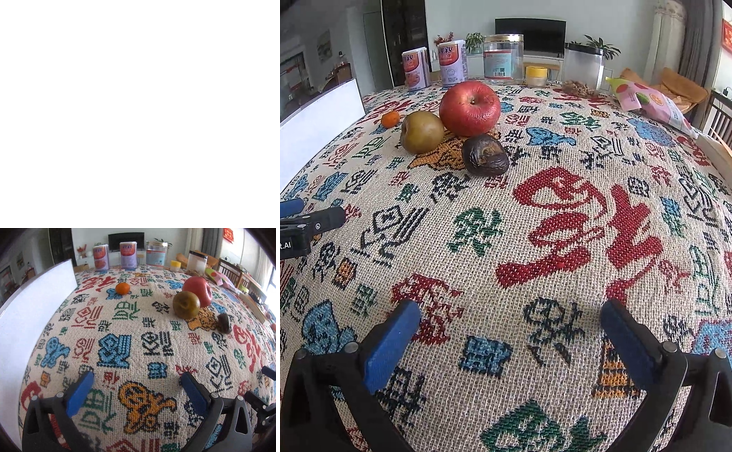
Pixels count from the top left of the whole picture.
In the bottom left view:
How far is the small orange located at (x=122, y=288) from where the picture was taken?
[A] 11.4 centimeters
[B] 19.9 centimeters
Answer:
[B] 19.9 centimeters
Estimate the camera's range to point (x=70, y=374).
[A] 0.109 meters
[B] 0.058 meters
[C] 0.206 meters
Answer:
[A] 0.109 meters
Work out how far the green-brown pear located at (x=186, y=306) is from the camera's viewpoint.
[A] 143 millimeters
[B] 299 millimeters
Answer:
[A] 143 millimeters
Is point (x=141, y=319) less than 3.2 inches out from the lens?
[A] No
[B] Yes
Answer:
[A] No
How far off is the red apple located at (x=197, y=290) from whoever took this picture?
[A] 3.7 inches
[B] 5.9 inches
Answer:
[B] 5.9 inches
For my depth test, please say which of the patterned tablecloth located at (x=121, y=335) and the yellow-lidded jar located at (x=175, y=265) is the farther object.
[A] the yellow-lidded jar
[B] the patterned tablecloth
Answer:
[A] the yellow-lidded jar
